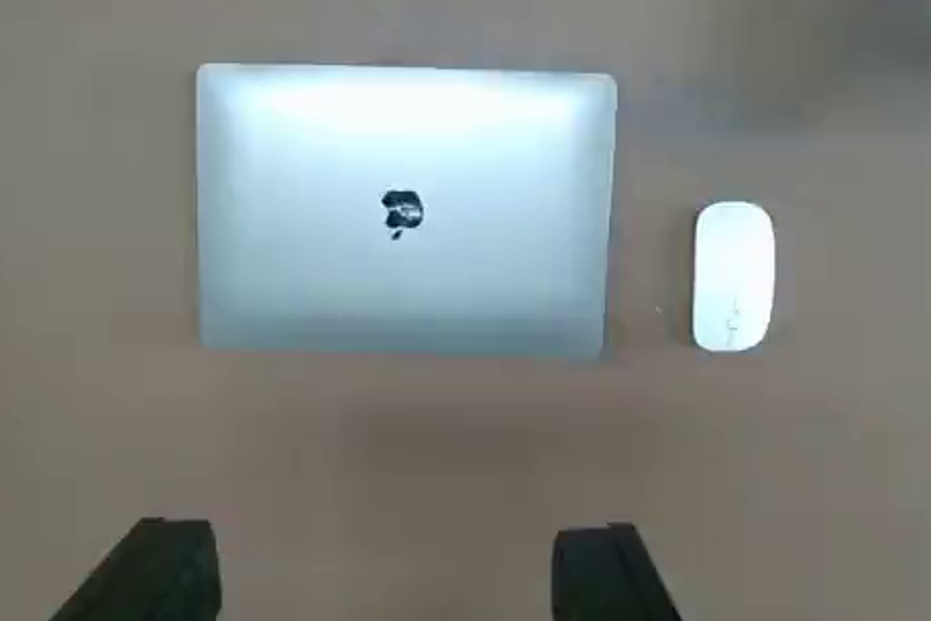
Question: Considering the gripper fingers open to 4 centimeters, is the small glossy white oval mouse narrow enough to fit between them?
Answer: no

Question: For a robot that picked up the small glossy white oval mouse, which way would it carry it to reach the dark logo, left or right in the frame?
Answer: left

